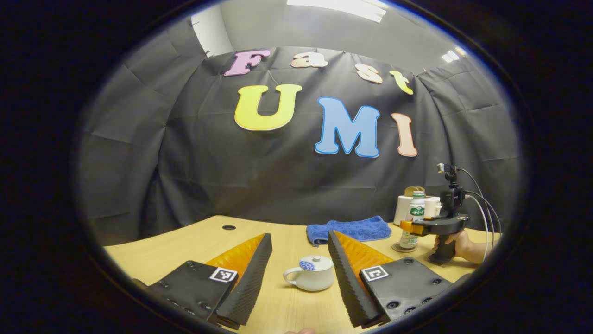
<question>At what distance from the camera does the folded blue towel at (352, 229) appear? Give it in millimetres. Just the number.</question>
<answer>539</answer>
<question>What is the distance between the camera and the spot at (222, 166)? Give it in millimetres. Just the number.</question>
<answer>657</answer>
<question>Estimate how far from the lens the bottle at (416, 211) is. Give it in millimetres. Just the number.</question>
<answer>323</answer>
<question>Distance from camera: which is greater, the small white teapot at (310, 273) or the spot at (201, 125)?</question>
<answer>spot at (201, 125)</answer>
